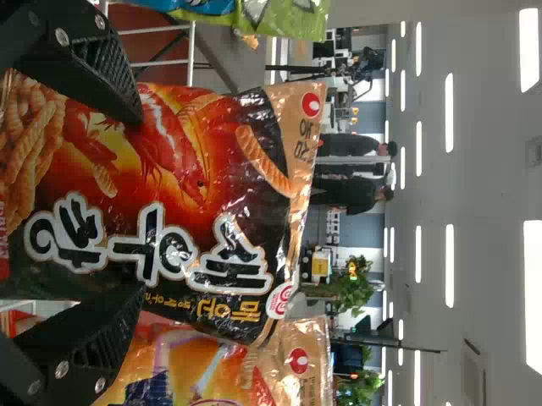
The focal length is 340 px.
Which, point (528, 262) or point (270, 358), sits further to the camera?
point (528, 262)

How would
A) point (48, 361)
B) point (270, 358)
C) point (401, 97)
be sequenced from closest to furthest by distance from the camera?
point (48, 361)
point (270, 358)
point (401, 97)

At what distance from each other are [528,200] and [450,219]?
1689 millimetres

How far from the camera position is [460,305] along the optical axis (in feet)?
13.89

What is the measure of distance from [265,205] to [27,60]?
116mm

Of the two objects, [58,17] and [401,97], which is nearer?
[58,17]

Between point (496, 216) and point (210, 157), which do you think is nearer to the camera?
point (210, 157)

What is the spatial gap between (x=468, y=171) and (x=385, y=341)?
9.380 feet

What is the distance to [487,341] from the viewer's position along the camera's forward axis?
11.639 ft

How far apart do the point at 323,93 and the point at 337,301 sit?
6815mm

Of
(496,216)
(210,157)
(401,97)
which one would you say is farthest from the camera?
(401,97)

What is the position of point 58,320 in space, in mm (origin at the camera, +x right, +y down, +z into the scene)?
(-77, 43, 117)

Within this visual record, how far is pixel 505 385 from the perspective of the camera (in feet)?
10.56

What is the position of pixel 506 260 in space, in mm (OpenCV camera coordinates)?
(2288, 585, 3260)

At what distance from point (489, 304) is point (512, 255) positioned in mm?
705

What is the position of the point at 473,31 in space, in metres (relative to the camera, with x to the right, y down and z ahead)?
(2.459, -2.102, 4.083)

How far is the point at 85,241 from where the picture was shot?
170 mm

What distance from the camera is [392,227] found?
689.7 cm

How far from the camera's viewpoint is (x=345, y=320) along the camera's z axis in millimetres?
6543

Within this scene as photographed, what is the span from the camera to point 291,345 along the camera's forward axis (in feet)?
0.69

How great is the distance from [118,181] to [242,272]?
3.17 inches

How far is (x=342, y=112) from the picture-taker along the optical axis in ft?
22.45

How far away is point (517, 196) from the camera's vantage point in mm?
3127
